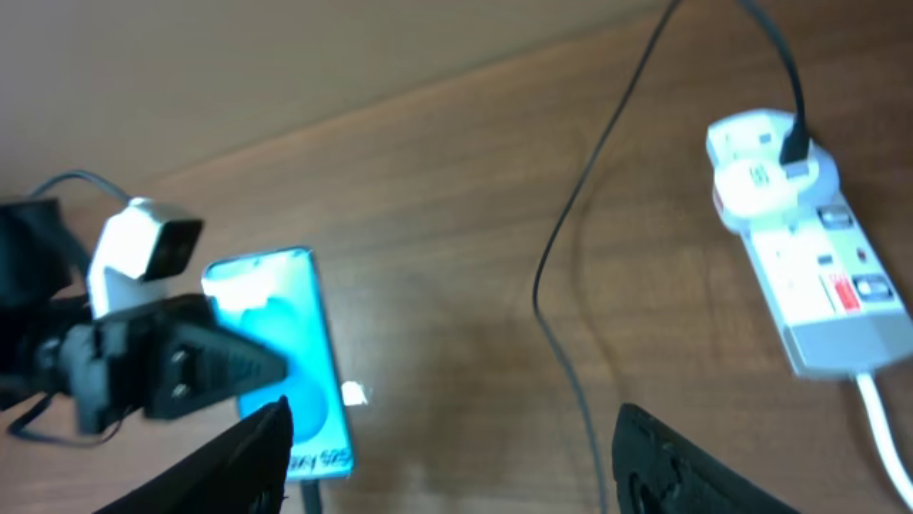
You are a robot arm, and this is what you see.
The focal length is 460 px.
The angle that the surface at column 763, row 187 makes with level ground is 17°.
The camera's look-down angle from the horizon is 54°.
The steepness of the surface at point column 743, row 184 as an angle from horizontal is 20°.
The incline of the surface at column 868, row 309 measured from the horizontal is 12°.
